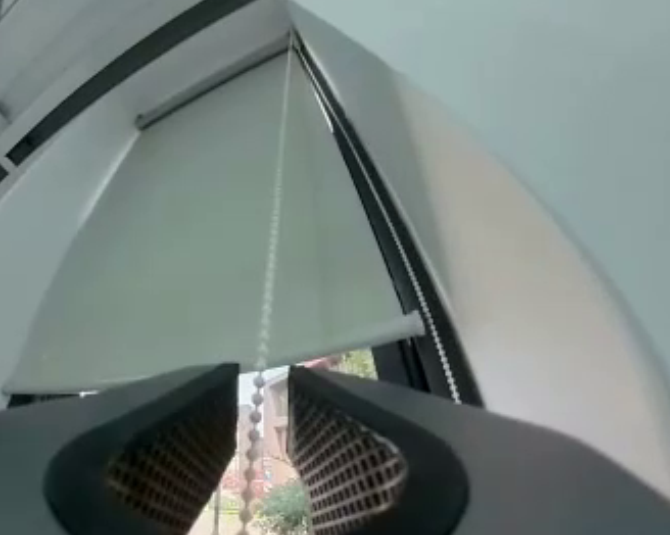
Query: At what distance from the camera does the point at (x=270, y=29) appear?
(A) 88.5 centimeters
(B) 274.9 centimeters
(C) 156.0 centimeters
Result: A
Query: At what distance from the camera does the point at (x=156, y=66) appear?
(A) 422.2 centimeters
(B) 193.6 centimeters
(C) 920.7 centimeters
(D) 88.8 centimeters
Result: D
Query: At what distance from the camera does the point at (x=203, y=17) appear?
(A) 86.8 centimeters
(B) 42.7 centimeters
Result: A
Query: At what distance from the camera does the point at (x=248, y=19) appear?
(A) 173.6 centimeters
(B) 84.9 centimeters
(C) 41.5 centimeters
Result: B
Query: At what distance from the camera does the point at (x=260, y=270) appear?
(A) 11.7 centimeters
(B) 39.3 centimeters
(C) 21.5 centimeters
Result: B
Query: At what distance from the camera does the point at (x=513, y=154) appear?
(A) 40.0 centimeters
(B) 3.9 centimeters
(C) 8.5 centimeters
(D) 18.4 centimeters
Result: C
